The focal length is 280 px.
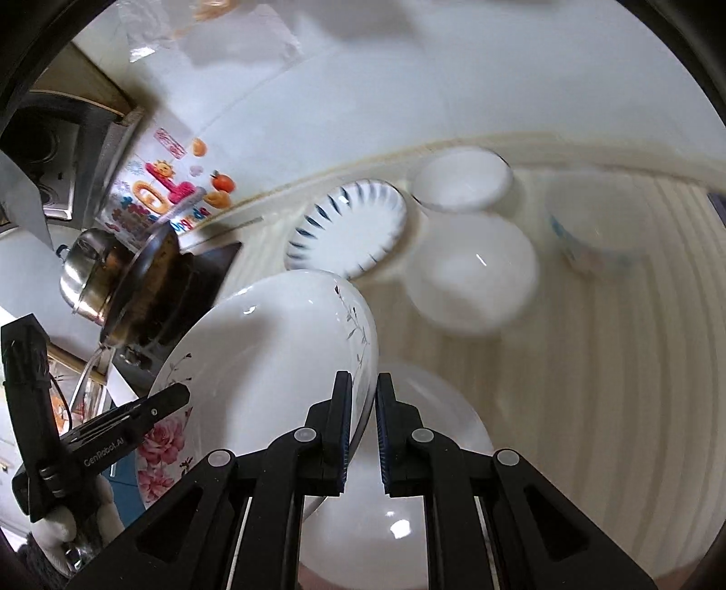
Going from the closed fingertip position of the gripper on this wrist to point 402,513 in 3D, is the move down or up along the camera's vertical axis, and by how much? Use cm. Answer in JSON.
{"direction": "down", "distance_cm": 13.2}

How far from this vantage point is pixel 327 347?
17.2 centimetres

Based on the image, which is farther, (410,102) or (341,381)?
(410,102)

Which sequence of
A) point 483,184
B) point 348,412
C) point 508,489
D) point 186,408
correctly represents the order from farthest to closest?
1. point 483,184
2. point 186,408
3. point 348,412
4. point 508,489

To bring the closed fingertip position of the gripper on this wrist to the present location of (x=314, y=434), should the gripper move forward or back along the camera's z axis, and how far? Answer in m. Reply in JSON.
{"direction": "back", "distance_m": 0.053}

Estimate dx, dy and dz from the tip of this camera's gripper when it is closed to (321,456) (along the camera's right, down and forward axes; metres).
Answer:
(-0.012, 0.006, -0.057)

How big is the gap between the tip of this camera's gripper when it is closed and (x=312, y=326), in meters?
0.07

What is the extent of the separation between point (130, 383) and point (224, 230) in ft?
1.61

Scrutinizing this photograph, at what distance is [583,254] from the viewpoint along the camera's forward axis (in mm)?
165

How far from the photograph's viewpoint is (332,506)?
0.21 metres

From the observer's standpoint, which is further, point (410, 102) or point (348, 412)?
point (410, 102)

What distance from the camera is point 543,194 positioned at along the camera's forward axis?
259 mm

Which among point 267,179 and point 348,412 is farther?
point 267,179

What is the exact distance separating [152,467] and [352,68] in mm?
431

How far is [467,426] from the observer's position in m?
0.18

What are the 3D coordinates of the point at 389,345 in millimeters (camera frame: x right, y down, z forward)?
(28, 35, 271)

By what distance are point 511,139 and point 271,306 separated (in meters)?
0.34

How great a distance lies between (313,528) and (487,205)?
34.6cm

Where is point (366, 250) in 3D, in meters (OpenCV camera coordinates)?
(0.008, -0.073, 0.345)

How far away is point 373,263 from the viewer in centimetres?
33.0

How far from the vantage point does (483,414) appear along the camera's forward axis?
7.90 inches

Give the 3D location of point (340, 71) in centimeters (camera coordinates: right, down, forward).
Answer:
(-2.4, -28.3, 24.3)

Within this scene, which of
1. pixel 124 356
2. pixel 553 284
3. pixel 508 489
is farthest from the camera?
pixel 124 356

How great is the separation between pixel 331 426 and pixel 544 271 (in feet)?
0.81

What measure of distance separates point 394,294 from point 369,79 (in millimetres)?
261

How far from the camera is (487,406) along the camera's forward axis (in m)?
0.20

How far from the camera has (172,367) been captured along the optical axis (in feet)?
0.64
